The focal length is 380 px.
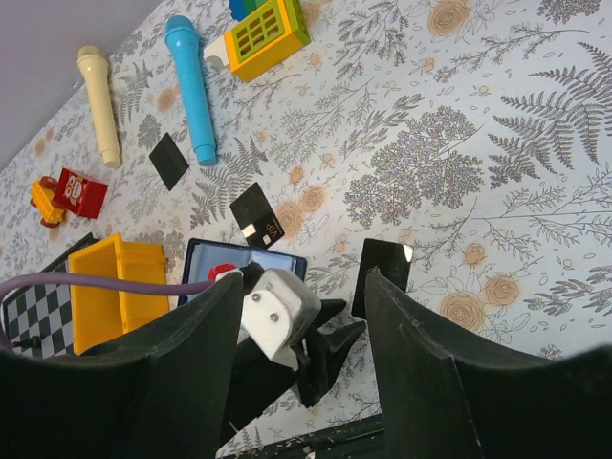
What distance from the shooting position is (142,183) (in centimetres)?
60.5

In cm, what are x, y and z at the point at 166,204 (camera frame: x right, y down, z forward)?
(-21.3, -4.4, 57.0)

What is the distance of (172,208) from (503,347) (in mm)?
545

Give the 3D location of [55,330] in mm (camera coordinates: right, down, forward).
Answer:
(-435, 168, 644)

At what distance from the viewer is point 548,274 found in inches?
12.60

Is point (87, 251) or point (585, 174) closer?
point (585, 174)

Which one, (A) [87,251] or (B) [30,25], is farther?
(B) [30,25]

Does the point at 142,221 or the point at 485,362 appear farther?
the point at 142,221

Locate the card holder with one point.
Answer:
(247, 260)

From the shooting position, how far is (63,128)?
0.746m

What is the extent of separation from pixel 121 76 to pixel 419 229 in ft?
1.965

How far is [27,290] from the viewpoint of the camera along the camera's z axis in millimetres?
708

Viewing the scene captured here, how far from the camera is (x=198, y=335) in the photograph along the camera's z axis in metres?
0.090

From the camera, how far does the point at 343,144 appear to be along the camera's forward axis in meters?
0.432

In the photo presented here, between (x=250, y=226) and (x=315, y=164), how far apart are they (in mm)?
116

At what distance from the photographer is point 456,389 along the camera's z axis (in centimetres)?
6.0

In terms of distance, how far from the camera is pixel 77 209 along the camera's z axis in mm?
644

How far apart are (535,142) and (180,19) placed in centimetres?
50.1
